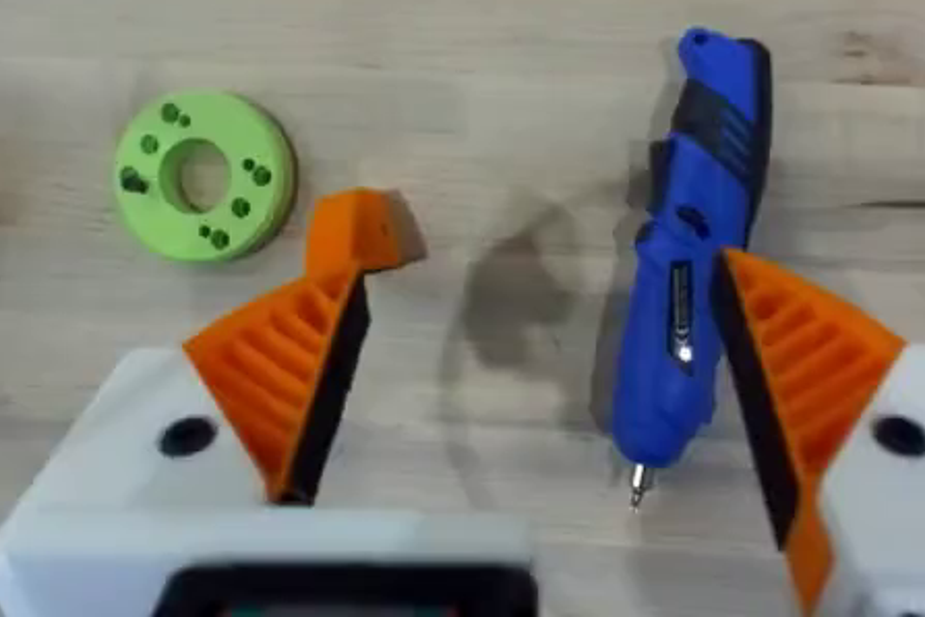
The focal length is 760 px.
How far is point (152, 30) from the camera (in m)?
0.401
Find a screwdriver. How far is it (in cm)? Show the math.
Location: (690, 255)
Edges: (633, 499), (736, 41)
Size in pixels = sqrt((736 - 633)^2 + (499 - 41)^2) = 469 px
Physical size: about 21.9 cm
Distance = focal length * physical size / size in pixels = 760 * 21.9 / 469 = 35.5 cm
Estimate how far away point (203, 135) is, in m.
0.378
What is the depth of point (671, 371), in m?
0.336
